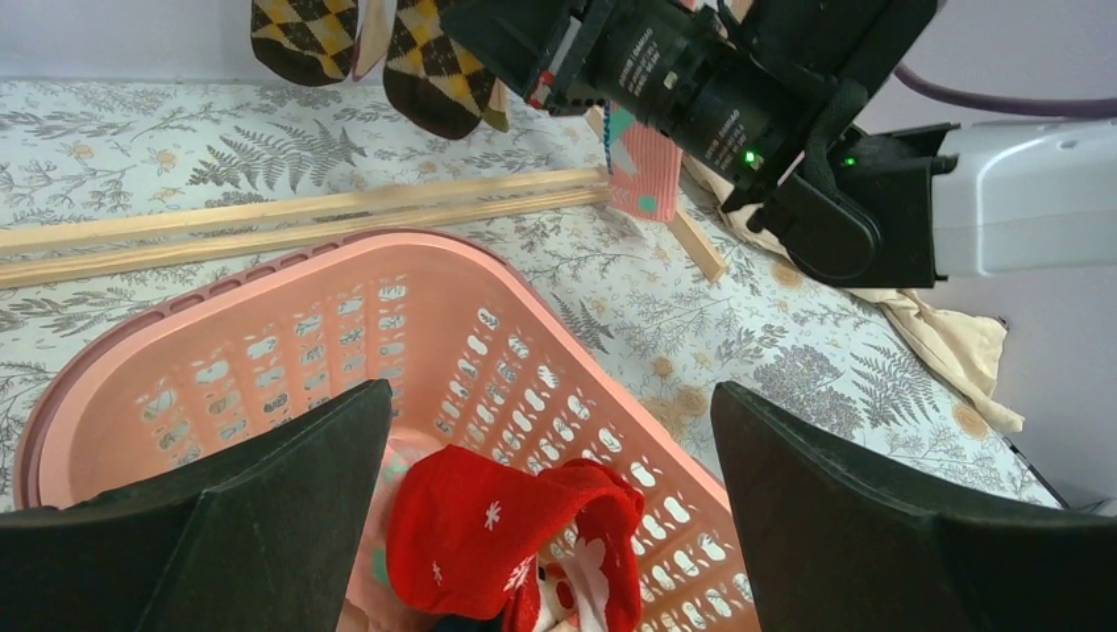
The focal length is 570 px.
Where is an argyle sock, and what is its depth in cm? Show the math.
Position in the image: (304, 29)
Opposite edges: (252, 43), (353, 43)
Size in the image = 353 - 252 = 101 px
Physical size ≈ 8.1 cm
Distance from the camera = focal length × physical size / size in the image = 570 × 8.1 / 101 = 45.7 cm
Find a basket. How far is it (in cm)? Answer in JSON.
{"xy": [401, 306], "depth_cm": 29.4}
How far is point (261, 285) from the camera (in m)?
0.233
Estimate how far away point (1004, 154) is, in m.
0.224
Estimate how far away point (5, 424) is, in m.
0.325
